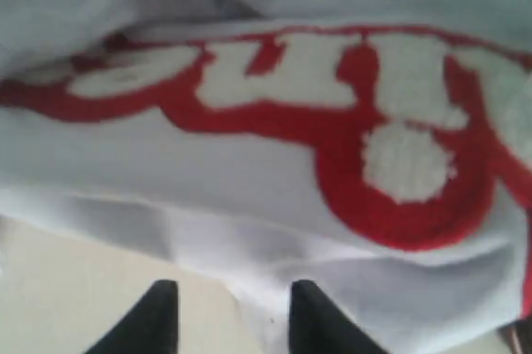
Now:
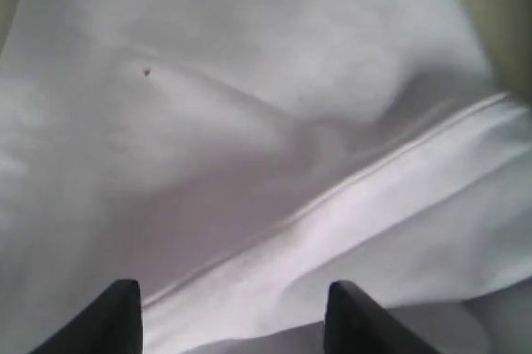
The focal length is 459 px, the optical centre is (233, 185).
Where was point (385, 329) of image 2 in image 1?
on the gripper
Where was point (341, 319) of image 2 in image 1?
on the gripper
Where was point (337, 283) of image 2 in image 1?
on the gripper
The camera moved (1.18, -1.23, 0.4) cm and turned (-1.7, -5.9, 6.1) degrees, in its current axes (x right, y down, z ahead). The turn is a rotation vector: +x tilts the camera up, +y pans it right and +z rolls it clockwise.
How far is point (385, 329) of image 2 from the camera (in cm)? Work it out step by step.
In image 1: it moves with the camera, so can't triangulate
Estimated depth ~ 9.1 cm
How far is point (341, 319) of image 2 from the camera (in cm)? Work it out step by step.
In image 1: it moves with the camera, so can't triangulate
Estimated depth ~ 10.5 cm
